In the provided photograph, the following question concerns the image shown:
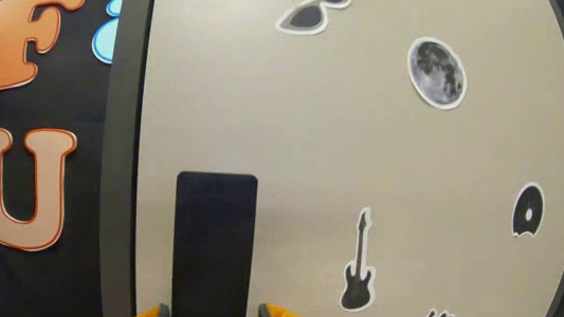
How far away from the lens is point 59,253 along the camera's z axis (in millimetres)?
553

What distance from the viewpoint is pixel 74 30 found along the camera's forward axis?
1.947ft

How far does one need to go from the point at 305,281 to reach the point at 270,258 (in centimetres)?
2.2

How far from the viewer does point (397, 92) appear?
0.552 ft

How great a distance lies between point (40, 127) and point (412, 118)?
0.666 m

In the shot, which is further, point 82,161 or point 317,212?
point 82,161

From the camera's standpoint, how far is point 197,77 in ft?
0.495

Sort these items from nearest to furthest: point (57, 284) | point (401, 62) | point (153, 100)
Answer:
point (153, 100) < point (401, 62) < point (57, 284)

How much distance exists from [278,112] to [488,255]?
0.160 m

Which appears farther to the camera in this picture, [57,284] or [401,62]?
[57,284]

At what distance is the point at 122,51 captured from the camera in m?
0.149

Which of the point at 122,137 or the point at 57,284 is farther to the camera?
the point at 57,284

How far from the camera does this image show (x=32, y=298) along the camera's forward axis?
0.541 metres

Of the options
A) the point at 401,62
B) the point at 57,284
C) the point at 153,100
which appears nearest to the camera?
the point at 153,100

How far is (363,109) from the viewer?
0.164 m

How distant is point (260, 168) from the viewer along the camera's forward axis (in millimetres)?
152

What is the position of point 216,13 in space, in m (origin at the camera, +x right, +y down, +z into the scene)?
(-0.029, -0.082, 0.154)

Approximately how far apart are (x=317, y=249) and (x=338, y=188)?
33 mm

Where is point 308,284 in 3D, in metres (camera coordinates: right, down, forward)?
(0.014, 0.067, 0.152)

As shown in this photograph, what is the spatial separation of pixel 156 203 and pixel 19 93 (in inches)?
25.67

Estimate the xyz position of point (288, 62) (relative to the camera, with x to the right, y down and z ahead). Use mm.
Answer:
(4, -52, 159)

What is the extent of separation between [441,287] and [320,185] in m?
0.111

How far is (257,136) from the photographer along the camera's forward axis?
153 millimetres
